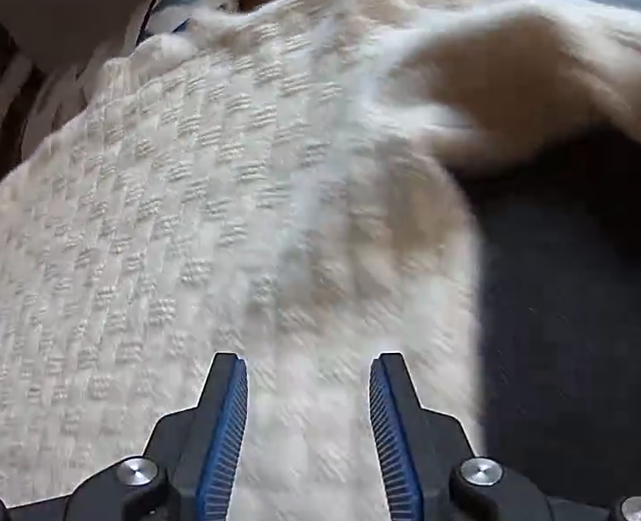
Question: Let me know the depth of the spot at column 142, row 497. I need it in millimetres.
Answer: 74 mm

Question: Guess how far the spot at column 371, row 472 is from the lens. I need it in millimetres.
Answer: 155 mm

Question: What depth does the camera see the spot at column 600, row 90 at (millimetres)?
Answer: 151 mm

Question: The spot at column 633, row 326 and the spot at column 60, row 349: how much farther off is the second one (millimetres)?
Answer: 137 mm

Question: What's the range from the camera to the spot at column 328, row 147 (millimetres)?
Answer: 240 mm

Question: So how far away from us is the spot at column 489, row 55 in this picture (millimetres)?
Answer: 178 mm

